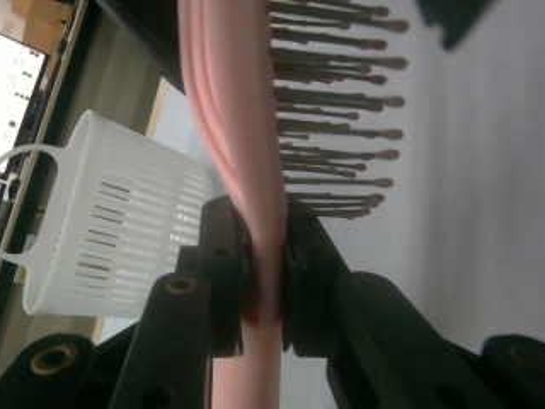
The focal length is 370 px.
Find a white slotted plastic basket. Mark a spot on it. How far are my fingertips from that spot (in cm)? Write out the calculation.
Where the fingertips would meet: at (250, 229), depth: about 11.4 cm
White slotted plastic basket: at (131, 190), depth: about 22.1 cm
Ahead = object depth - fingertip depth = 22.1 - 11.4 = 10.7 cm
Right of the fingertips: about -6.2 cm
Down from the fingertips: about -1.6 cm
Straight-line distance = sqrt(ahead^2 + right^2 + down^2) = sqrt(10.7^2 + (-6.2)^2 + (-1.6)^2) = 12.5 cm
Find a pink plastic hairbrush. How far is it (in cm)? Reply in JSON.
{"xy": [261, 108], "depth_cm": 7.9}
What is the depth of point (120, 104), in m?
1.481
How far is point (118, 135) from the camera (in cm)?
23.3
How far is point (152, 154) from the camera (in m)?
0.242
